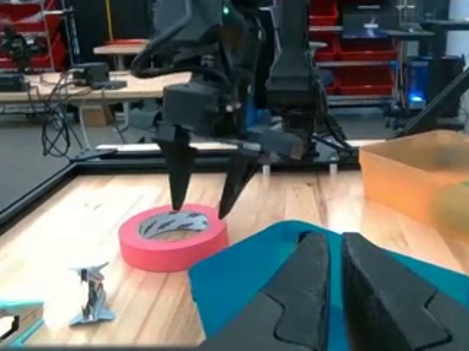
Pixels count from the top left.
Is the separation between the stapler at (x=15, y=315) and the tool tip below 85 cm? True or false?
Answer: true
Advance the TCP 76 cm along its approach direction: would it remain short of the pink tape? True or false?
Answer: false
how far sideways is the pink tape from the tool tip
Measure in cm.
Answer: 15.2 to the left
